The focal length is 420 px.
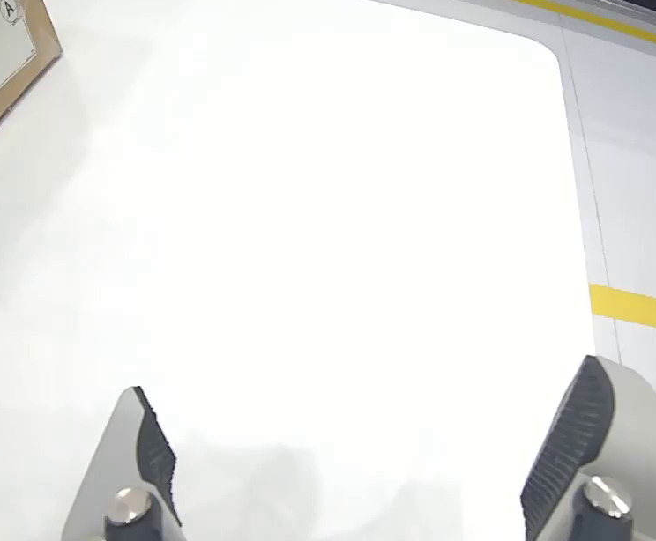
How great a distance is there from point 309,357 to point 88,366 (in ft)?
0.343

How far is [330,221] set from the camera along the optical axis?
26.5 centimetres

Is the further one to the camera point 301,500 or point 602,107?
point 602,107

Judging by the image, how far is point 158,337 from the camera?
8.67 inches

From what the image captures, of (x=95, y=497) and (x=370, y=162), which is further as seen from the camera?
(x=370, y=162)

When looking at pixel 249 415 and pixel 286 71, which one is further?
pixel 286 71

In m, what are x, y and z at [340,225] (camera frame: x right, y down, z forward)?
(0.007, -0.025, 0.264)

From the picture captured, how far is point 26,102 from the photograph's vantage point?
313mm

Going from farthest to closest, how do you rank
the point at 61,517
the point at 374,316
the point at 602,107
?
the point at 602,107, the point at 374,316, the point at 61,517

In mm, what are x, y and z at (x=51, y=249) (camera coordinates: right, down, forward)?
(-149, -9, 248)

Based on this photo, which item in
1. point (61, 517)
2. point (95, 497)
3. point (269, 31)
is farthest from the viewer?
point (269, 31)

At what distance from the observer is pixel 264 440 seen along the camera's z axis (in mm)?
193

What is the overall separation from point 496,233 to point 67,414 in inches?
9.93

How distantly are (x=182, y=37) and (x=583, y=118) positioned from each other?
1529 mm

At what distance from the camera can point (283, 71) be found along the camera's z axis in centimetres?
34.4

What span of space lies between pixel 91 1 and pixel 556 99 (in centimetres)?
38.9

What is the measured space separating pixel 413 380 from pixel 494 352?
4.9 centimetres

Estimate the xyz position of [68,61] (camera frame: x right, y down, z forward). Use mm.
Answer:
(-185, -147, 339)

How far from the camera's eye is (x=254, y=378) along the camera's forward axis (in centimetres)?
21.0

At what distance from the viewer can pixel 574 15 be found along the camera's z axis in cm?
186.1

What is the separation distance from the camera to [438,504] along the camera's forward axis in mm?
176

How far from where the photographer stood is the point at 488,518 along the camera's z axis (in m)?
0.173

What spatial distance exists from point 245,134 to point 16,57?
15.3cm
